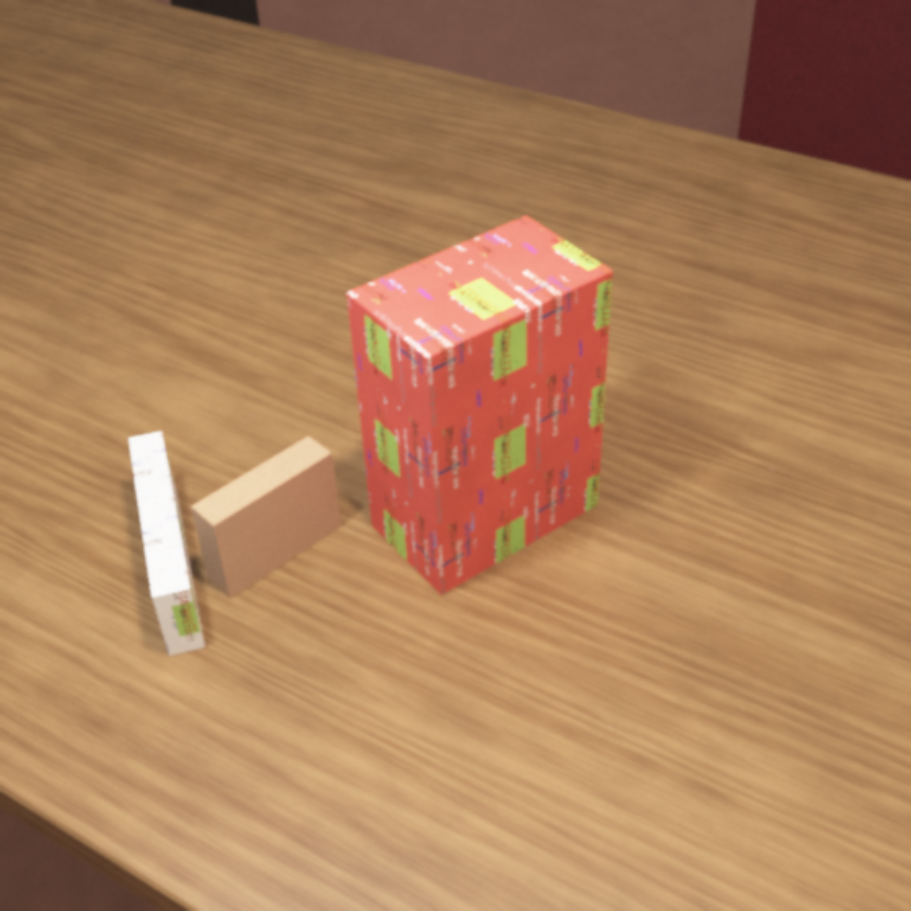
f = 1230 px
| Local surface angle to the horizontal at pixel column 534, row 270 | 0° |
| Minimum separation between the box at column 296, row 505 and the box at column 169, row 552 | 1.0 cm |
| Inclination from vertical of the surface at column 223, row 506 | 88° |
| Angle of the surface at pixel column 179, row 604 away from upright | 0° |
